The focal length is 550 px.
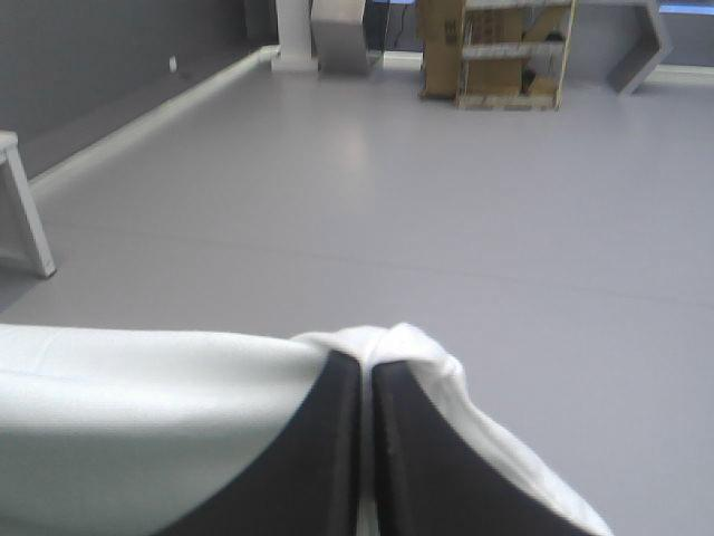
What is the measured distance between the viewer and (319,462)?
0.076m

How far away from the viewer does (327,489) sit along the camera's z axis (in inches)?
2.71

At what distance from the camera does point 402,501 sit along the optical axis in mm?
66

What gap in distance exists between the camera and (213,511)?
64 millimetres

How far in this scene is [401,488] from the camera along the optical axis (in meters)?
0.069

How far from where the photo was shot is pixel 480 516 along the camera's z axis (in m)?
0.062

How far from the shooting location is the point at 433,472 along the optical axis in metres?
0.073

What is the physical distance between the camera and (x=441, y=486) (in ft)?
0.228

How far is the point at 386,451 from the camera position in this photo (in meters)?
0.081
